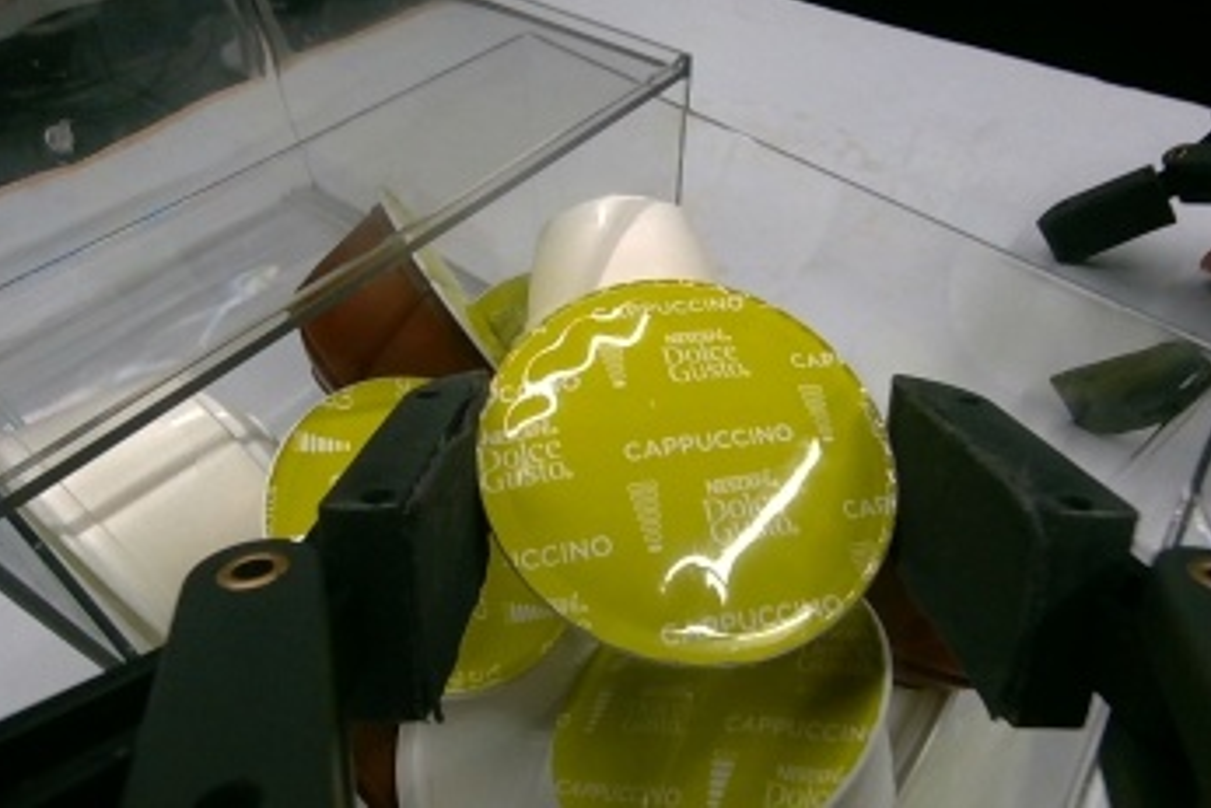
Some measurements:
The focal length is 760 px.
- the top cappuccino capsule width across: 50mm
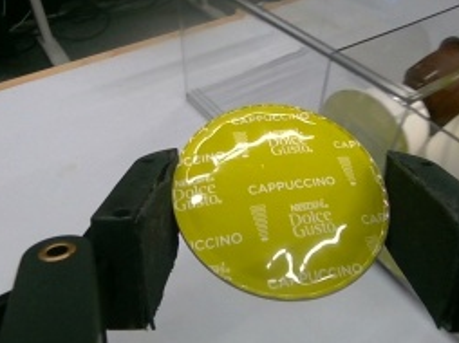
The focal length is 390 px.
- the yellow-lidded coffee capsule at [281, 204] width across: 51mm
